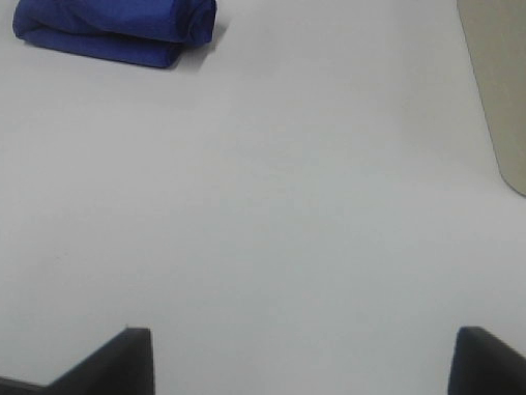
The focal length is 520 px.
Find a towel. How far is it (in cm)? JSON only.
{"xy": [116, 26], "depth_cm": 43.8}
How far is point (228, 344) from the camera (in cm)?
34.3
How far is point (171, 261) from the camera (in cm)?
37.5
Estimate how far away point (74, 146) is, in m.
0.430
